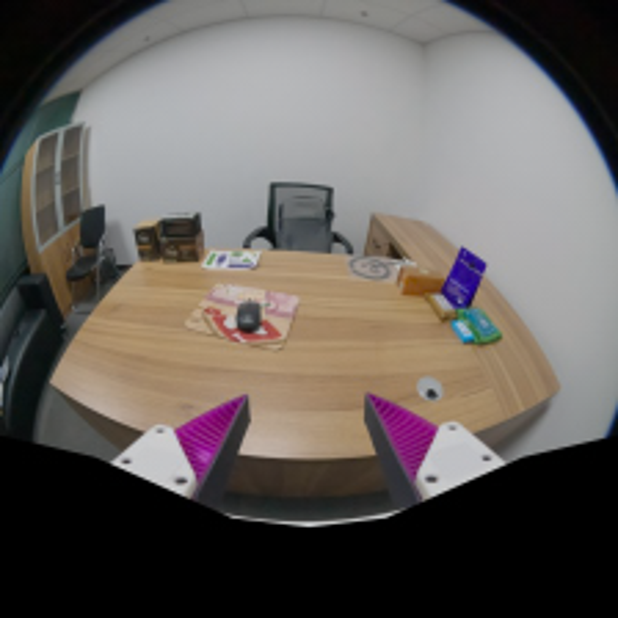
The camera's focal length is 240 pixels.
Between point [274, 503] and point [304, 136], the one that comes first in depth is point [274, 503].
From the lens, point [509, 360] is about 54.2 cm away.
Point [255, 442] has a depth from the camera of 35.3 cm.
